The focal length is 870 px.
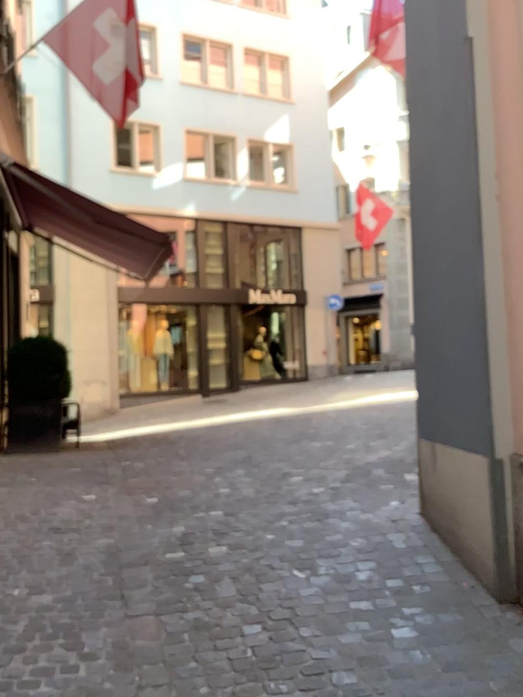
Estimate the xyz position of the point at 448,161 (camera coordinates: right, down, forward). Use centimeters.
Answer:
(91, -91, 415)

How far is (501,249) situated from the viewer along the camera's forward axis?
374cm

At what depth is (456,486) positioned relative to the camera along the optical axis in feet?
14.0

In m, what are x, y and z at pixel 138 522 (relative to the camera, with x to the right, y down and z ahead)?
(-0.68, 0.97, 4.96)

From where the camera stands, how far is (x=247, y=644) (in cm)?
339

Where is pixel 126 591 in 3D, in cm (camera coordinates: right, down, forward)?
(-60, 107, 397)

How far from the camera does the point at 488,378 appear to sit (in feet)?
12.5

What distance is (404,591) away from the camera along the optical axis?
3839mm

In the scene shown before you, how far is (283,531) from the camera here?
4727 mm

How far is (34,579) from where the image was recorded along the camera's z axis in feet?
13.5

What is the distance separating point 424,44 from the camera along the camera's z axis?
4232 mm

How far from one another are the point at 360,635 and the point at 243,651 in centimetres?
45

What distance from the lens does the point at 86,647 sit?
339 cm
